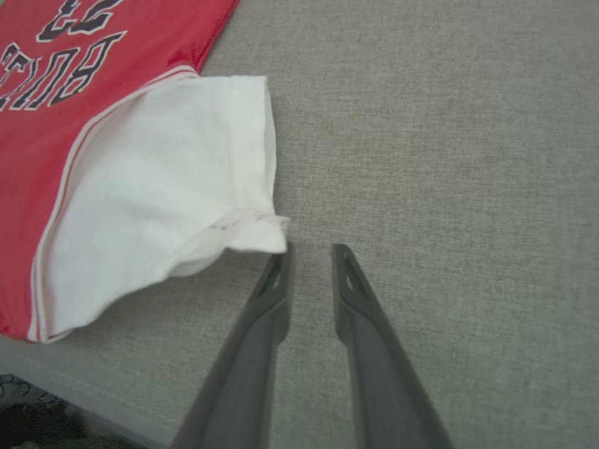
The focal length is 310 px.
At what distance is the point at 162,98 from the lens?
155mm

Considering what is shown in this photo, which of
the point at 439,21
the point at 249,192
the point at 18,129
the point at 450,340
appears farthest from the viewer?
the point at 18,129

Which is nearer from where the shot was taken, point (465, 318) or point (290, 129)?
point (465, 318)

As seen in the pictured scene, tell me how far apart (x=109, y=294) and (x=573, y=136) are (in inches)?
8.13

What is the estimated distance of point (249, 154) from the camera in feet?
0.454

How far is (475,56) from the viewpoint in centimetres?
14.1

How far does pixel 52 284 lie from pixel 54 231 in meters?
0.027

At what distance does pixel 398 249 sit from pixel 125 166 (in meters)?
0.133

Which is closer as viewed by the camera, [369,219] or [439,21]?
[369,219]

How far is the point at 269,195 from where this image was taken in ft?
0.443

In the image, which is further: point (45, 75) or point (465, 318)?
point (45, 75)

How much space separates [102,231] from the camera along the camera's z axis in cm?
14.5

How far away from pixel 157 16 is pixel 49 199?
14.7 centimetres

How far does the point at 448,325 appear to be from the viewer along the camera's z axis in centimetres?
11.0

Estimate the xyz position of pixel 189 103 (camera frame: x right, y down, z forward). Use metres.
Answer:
(-0.054, -0.059, 0.149)

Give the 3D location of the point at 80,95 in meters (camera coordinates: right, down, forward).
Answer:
(-0.142, -0.084, 0.195)

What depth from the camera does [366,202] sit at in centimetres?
13.8

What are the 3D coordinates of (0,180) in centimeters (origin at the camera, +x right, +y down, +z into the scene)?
(-18.2, -2.7, 18.0)

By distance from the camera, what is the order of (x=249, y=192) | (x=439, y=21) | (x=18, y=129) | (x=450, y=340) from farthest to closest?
(x=18, y=129), (x=439, y=21), (x=249, y=192), (x=450, y=340)

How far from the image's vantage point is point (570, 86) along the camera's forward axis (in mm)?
127

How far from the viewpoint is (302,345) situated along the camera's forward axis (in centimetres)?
12.3

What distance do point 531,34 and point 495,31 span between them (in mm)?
16

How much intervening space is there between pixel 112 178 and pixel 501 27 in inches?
8.04
